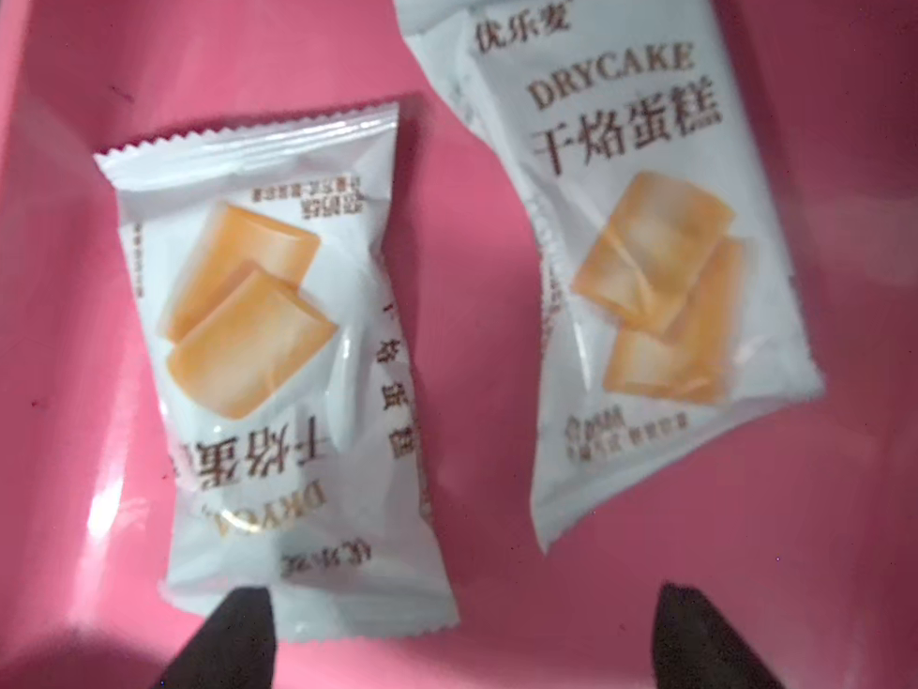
claw alignment to the white packet at x=253, y=214: 3.7 centimetres left, then 4.5 centimetres up
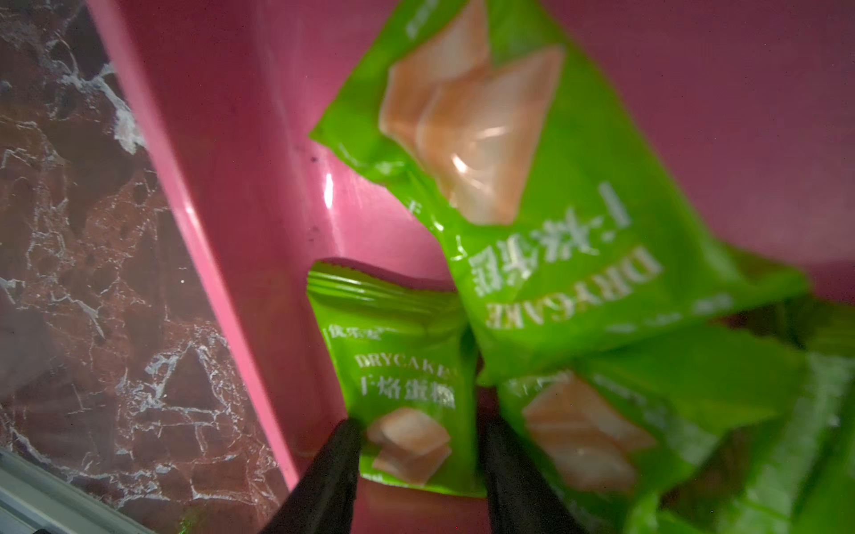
claw alignment to the green packet at x=396, y=332: 0.7 centimetres left, then 3.8 centimetres up
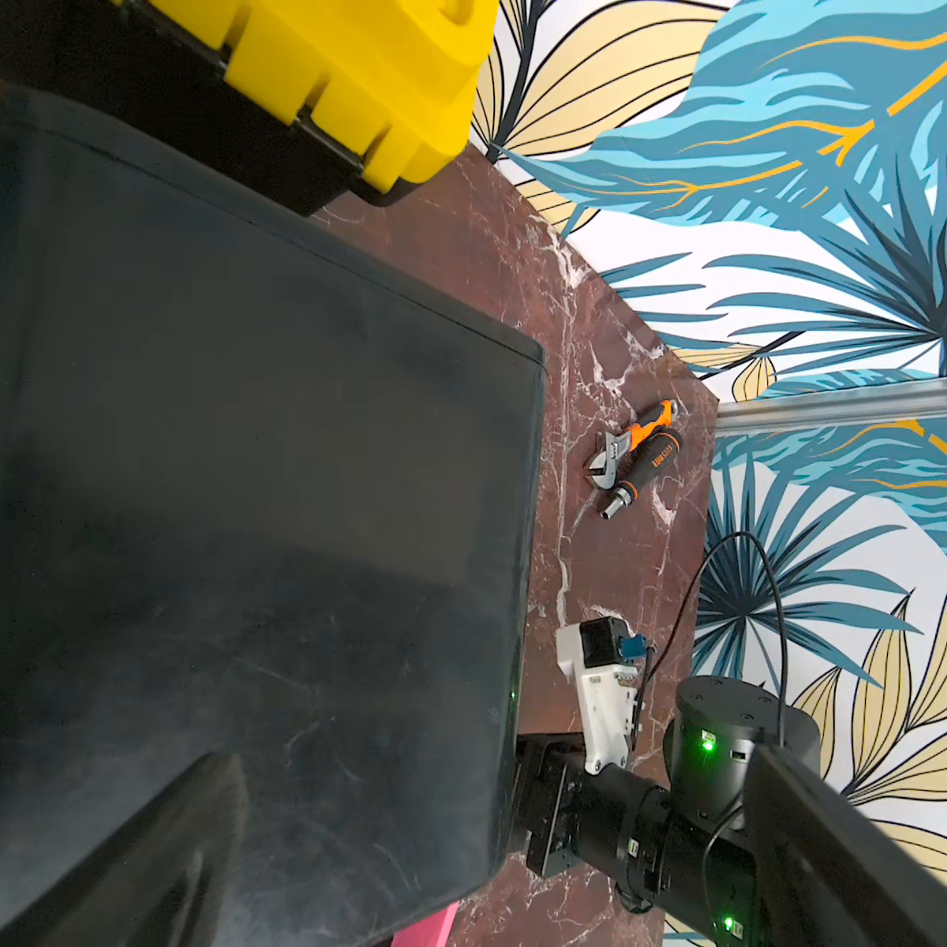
claw alignment to the yellow toolbox at x=364, y=70: 4.5 centimetres left, then 12.3 centimetres up
